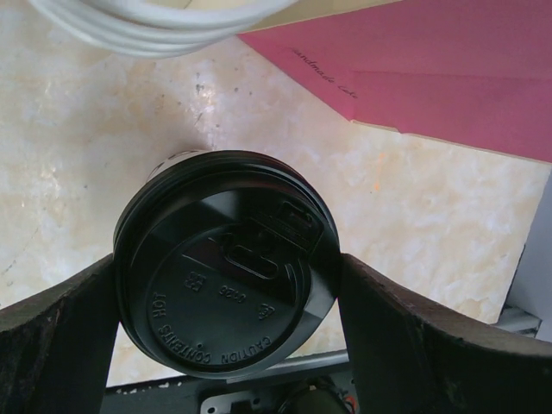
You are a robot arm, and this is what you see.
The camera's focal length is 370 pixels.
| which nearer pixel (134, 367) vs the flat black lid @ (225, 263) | flat black lid @ (225, 263) |
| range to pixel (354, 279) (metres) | 0.13 |
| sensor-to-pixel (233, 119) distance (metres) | 0.25 |
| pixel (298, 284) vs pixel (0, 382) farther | pixel (298, 284) |
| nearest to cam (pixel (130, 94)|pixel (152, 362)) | pixel (130, 94) |
